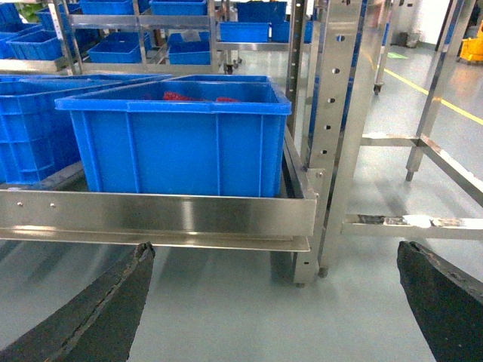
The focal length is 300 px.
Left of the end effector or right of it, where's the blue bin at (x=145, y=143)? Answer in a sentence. With respect to the fingers, the blue bin at (x=145, y=143) is located on the left.
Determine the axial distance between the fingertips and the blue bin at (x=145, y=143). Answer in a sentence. To be level with the blue bin at (x=145, y=143), the gripper must still advance 364 mm.
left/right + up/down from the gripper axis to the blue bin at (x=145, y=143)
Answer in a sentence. To center the blue bin at (x=145, y=143) on the tool axis, the gripper moves 172 mm to the left and 107 mm down.
